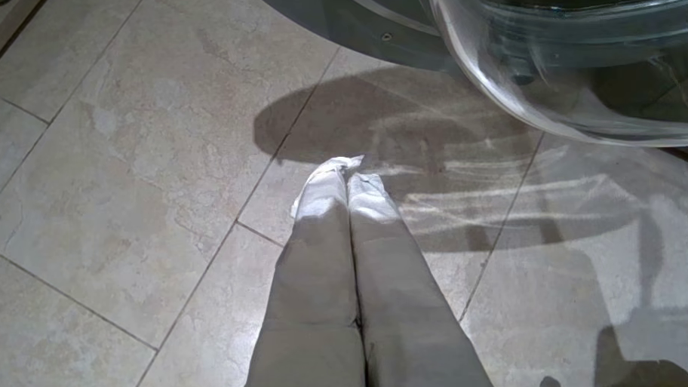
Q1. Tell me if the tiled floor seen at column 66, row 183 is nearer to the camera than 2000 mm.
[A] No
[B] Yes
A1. B

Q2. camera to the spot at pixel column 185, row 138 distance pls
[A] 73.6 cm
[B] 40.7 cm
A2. A

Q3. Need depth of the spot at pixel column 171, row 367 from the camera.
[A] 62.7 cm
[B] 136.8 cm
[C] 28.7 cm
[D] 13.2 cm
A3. A

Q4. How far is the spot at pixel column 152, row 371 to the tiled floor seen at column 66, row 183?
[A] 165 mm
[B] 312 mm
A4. B

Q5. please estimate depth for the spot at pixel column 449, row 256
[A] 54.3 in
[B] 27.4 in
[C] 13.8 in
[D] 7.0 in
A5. B

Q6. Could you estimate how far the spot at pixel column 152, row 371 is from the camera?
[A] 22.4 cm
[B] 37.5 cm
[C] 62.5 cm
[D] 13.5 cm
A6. C

